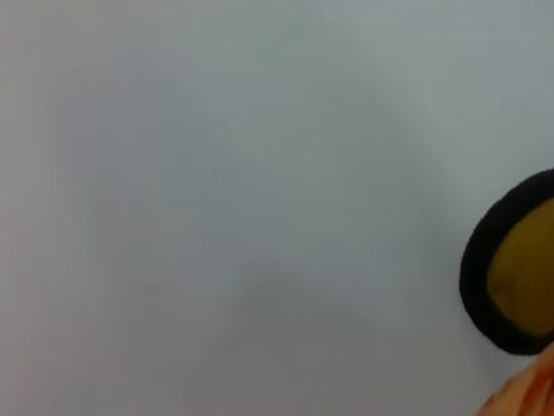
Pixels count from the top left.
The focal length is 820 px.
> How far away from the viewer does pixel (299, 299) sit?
Roughly 0.307 m.
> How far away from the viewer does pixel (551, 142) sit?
Roughly 0.332 m.
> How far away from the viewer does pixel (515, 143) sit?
Roughly 0.330 m.
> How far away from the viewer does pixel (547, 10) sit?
Roughly 0.343 m.
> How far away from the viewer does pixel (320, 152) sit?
Roughly 0.319 m.
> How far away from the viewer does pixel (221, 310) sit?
Roughly 0.303 m.
